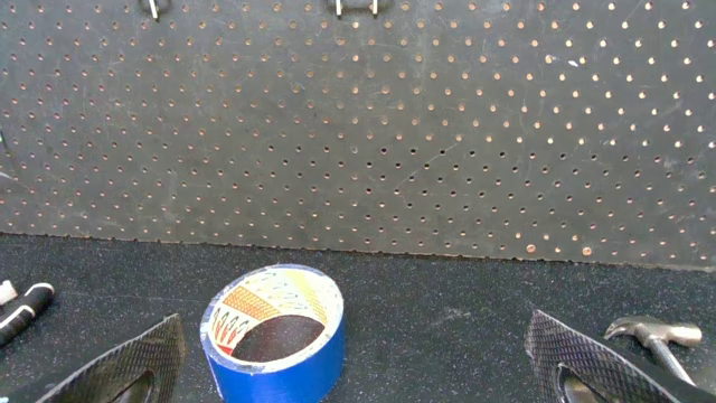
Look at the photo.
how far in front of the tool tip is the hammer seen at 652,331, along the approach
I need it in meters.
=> The remaining forward travel before the fingers are even with the hammer seen at 652,331 is 0.114 m.
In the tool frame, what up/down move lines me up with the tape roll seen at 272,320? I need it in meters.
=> The up/down move of the end effector in its own frame that lines it up with the tape roll seen at 272,320 is 0.146 m down.
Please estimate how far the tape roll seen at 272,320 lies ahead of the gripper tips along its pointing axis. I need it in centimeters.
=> For the fingertips to be even with the tape roll seen at 272,320, the arm must advance 13.9 cm.
